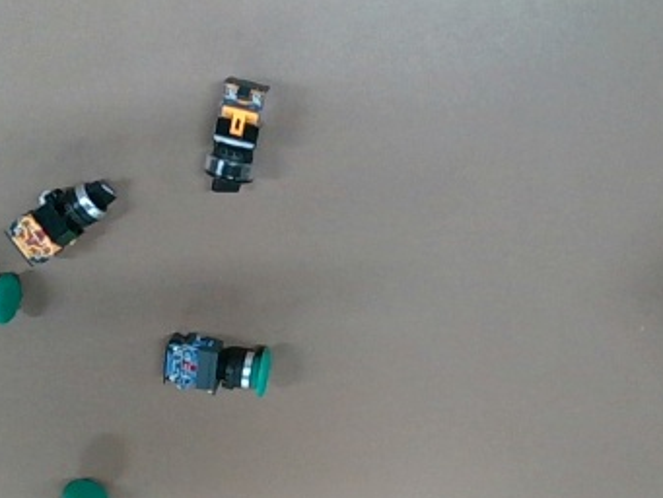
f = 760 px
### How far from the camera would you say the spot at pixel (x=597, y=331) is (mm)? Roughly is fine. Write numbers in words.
five hundred eighty-two millimetres

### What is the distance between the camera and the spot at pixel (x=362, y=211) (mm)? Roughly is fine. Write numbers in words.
five hundred fifty-seven millimetres

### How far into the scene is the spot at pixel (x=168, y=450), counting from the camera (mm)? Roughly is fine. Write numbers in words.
six hundred nine millimetres

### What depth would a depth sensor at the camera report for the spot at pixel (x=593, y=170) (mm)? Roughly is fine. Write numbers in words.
five hundred forty-nine millimetres

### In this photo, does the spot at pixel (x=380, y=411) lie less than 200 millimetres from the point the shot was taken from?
no

